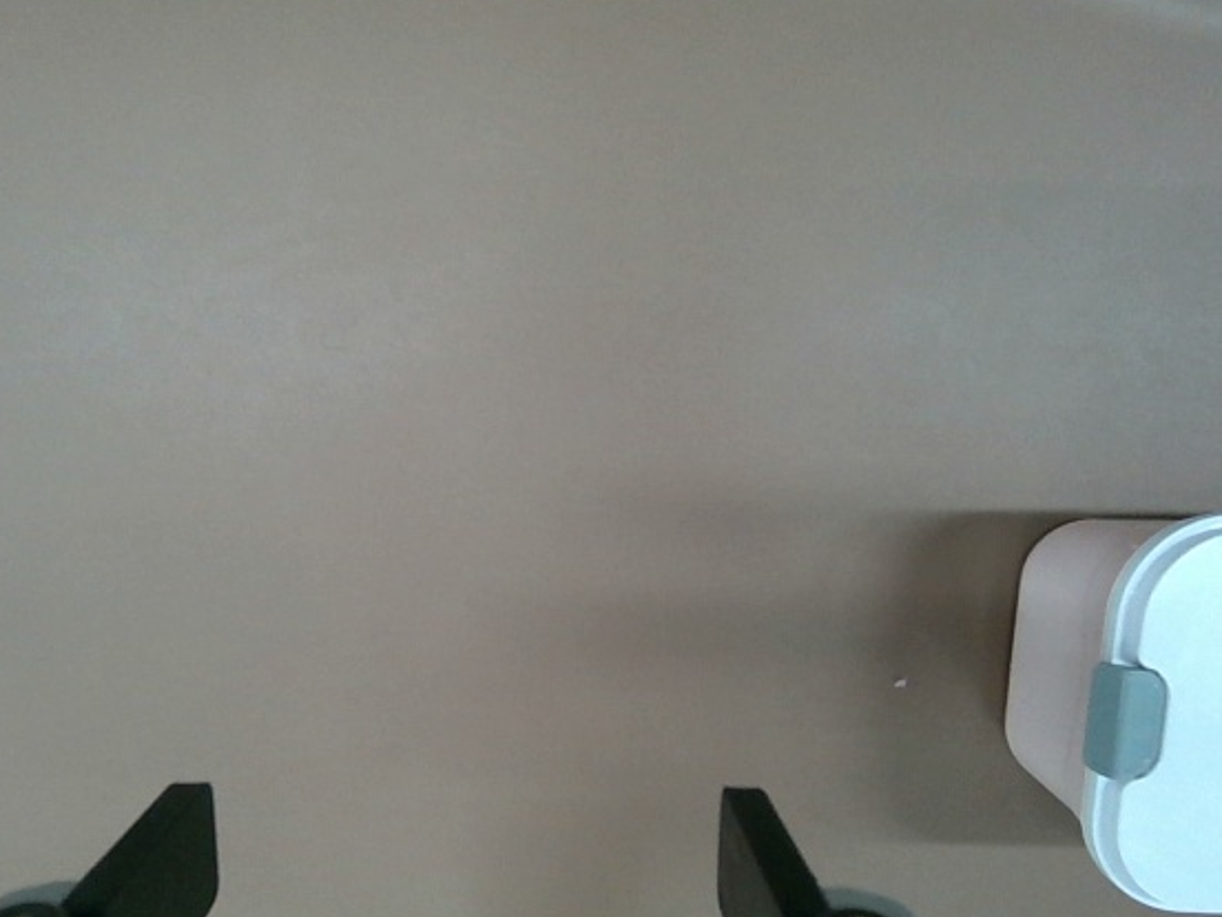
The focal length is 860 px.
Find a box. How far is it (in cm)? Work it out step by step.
Location: (1156, 701)
Edges: (1113, 521), (1113, 880)
Apparent size = 880 − 521 = 359 px
Real size ≈ 21.8 cm
Distance = focal length × real size / apparent size = 860 × 21.8 / 359 = 52.2 cm
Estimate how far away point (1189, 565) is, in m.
0.471
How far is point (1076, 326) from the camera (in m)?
0.610
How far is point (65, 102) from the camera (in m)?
0.583
